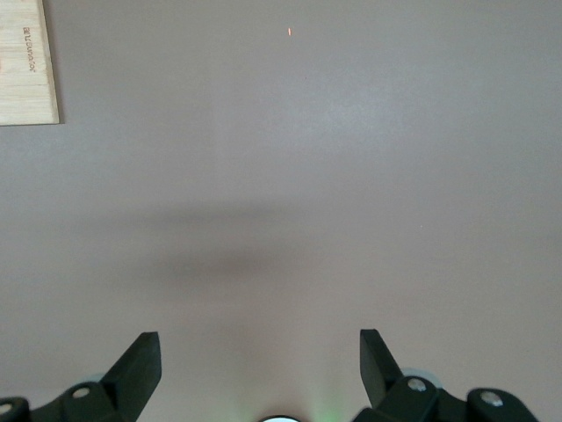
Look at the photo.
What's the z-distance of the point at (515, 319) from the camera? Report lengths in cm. About 64.9 cm.
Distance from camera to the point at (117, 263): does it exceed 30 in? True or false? false
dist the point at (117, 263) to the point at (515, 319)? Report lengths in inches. Best guess: 30.5 in.
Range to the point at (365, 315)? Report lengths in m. The depth is 0.654 m.
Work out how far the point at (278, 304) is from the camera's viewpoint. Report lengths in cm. About 65.5 cm from the camera.
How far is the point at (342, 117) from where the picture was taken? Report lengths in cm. I'd estimate 59.3 cm.
